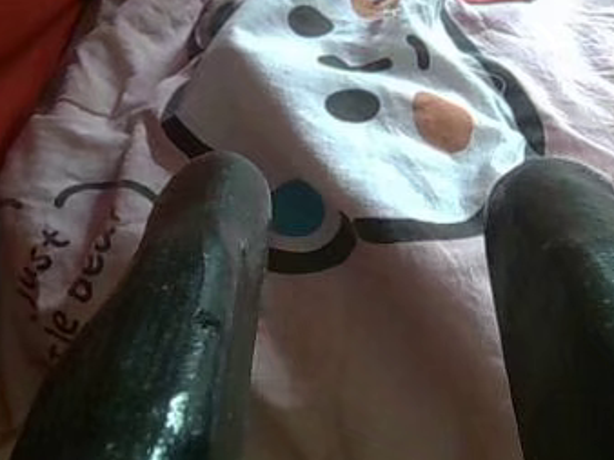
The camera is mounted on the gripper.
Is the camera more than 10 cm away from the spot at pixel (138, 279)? no
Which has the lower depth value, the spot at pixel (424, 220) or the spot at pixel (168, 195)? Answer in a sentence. The closer one is the spot at pixel (168, 195).
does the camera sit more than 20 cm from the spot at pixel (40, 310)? yes
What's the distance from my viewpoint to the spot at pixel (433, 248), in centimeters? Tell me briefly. Close to 28.0 cm.
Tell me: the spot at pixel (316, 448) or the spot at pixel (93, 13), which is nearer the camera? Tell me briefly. The spot at pixel (316, 448), by the look of it.
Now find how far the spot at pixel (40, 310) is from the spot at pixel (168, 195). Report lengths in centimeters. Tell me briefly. 26.4 cm
